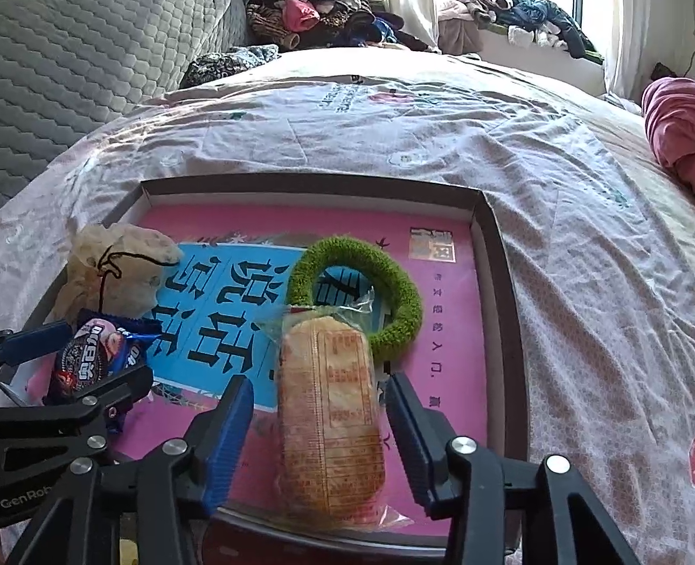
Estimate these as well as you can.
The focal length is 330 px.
Range to the point at (292, 46)?
Somewhere near 122.7 centimetres.
Of the point at (534, 372) and the point at (340, 422), which lies nearer to the camera?
Going with the point at (340, 422).
What is the depth value of the point at (203, 192)?
Approximately 26.8 centimetres.
depth check: the point at (245, 185) beyond the point at (170, 368)? Return a boolean.
True
